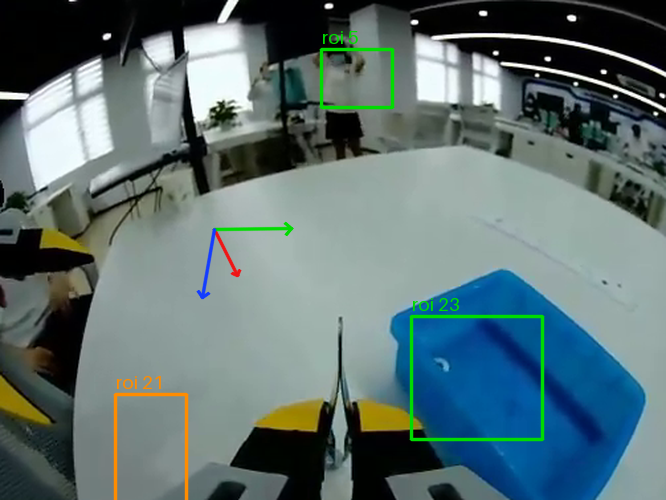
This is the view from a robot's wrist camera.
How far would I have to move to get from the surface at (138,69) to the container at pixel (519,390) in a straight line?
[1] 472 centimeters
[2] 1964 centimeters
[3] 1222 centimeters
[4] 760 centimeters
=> 1
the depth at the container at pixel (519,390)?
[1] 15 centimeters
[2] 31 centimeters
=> 1
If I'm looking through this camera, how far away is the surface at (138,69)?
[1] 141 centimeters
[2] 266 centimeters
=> 2
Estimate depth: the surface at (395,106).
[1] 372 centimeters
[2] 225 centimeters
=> 1
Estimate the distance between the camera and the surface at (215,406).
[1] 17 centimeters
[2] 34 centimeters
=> 1
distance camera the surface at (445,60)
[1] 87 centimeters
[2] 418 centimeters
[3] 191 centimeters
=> 2
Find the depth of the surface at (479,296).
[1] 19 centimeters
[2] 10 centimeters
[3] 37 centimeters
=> 1
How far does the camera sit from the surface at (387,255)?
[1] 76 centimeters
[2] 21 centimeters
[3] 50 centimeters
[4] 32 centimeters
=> 4
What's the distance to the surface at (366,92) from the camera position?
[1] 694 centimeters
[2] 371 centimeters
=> 2
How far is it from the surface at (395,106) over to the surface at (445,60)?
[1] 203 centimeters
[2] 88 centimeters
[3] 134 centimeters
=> 1
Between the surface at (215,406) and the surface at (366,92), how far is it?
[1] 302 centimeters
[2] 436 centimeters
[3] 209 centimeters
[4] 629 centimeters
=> 2
